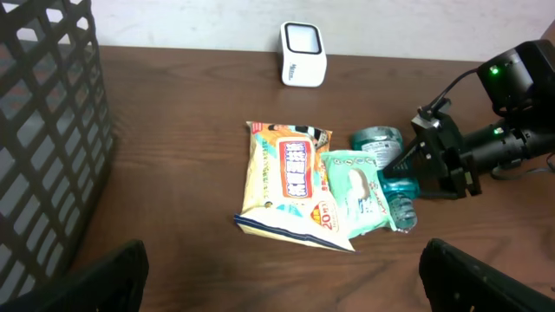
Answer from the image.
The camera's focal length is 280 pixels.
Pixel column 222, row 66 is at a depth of 0.589 meters.
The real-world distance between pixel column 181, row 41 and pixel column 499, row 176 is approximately 0.673 meters.
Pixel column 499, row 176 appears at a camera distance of 0.486 meters.
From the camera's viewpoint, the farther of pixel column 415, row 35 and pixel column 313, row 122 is pixel column 415, row 35.
